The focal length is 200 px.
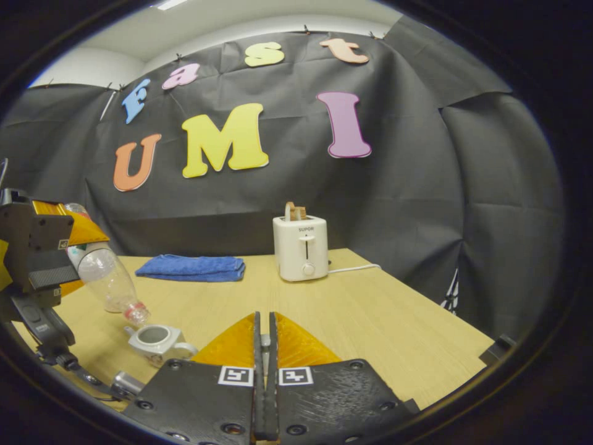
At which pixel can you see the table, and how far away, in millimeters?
(390, 334), 242 millimeters

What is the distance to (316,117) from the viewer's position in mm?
653

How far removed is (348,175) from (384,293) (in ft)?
1.53

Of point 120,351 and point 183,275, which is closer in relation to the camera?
point 120,351

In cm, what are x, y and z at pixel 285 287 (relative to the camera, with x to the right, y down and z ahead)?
(-2.2, 17.4, 46.2)

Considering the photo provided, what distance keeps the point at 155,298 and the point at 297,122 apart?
77.6cm

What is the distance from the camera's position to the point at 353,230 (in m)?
0.74

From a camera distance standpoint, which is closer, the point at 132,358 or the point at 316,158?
the point at 132,358

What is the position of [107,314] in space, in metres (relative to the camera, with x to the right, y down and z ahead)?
(-0.387, 0.210, 0.236)

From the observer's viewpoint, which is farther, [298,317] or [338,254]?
[338,254]

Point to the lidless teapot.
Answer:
(157, 340)

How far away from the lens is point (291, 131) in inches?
26.73

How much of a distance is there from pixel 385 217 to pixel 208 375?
744mm

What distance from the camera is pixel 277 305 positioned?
1.213ft

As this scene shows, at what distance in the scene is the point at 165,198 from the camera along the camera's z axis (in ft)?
2.42

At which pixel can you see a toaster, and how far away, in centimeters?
(301, 247), 47.9 centimeters

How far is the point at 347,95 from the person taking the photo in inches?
23.72

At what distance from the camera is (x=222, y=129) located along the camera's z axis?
70.6 cm

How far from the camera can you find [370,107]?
613 mm

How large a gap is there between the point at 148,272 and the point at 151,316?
0.27 meters
